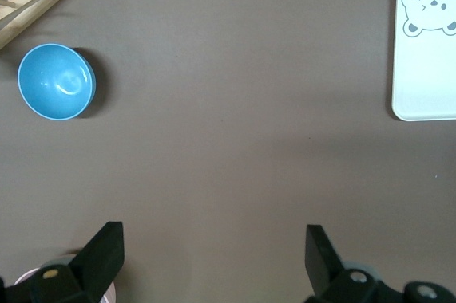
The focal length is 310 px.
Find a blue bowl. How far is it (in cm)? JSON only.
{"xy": [55, 76], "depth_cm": 57.3}
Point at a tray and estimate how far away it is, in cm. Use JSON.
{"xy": [441, 37], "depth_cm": 56.0}
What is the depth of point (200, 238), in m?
0.642
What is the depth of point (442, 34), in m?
0.559
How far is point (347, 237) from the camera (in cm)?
63.3
